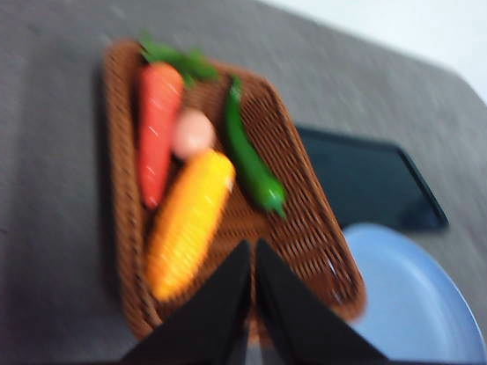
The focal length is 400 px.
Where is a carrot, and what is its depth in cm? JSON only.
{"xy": [156, 141], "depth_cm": 35.1}
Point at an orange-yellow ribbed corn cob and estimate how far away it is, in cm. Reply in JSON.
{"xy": [189, 222], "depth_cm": 30.2}
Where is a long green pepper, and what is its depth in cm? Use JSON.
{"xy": [252, 163], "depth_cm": 40.1}
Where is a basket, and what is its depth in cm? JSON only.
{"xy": [308, 242], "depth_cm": 36.9}
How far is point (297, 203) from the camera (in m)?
0.390
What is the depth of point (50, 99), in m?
0.381
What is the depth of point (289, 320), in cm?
7.7
